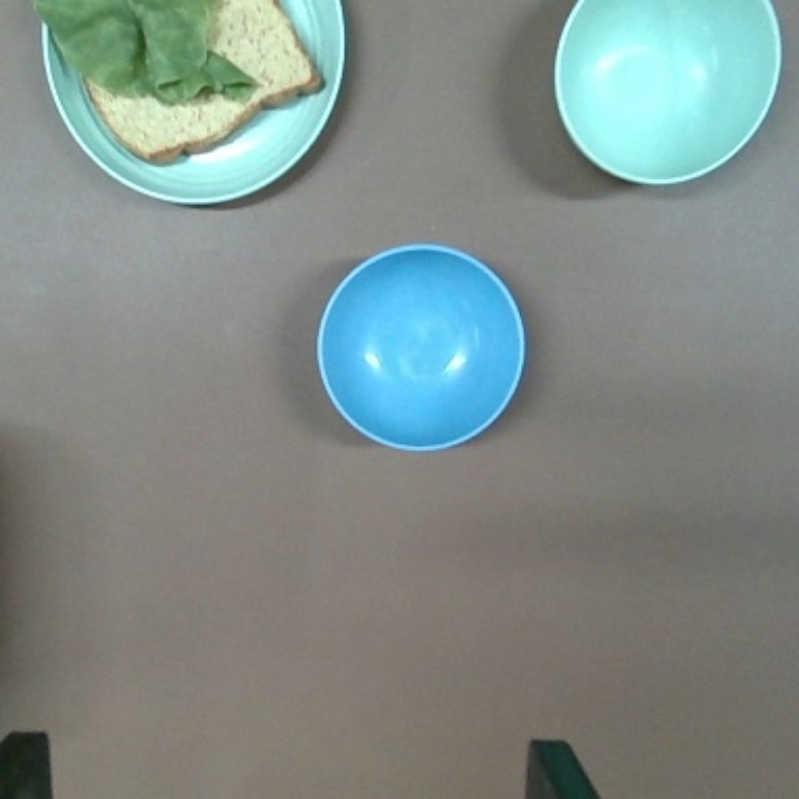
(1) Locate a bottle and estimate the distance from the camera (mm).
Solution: bottle not visible
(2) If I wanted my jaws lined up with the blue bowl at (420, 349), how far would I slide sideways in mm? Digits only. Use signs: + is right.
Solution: +66
